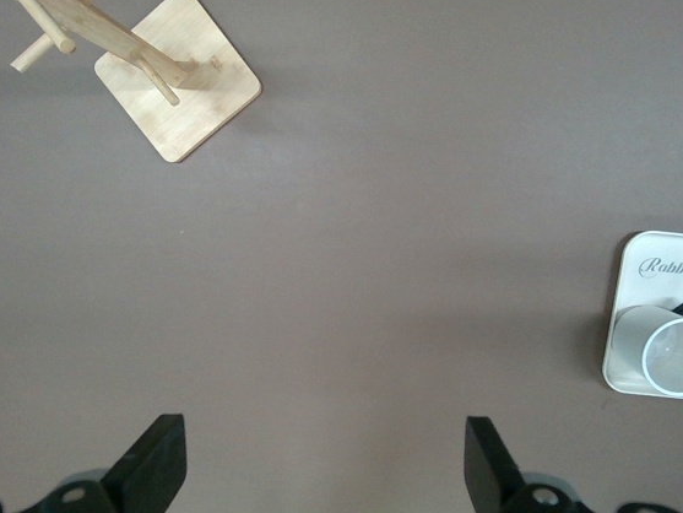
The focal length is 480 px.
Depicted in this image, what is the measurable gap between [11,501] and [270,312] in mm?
499

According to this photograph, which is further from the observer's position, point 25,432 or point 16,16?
point 25,432

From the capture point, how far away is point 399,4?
1.955 ft

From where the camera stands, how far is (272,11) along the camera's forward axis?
608 mm

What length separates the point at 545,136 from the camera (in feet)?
1.980

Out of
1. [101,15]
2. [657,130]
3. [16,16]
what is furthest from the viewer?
[16,16]

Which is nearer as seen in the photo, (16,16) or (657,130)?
(657,130)

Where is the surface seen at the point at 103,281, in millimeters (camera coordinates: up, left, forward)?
(-35, 331, 667)

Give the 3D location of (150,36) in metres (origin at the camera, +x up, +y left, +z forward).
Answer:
(0.282, 0.245, 0.615)

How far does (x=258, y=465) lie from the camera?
0.687 metres

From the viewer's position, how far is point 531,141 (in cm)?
60.5

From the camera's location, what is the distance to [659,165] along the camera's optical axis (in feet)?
1.961

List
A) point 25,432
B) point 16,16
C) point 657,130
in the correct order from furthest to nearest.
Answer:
point 25,432
point 16,16
point 657,130

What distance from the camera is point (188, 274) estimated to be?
2.157 ft

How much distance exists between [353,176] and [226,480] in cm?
47.6

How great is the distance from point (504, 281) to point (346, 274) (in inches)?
8.35

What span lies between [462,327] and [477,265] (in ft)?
0.282

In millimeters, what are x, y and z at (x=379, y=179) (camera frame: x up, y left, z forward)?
(100, -50, 624)

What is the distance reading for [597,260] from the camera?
2.029 feet

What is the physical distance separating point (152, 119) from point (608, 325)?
2.188 ft

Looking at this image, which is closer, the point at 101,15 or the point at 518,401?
the point at 101,15

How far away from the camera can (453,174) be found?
61.7cm

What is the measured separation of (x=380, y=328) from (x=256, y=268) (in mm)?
188
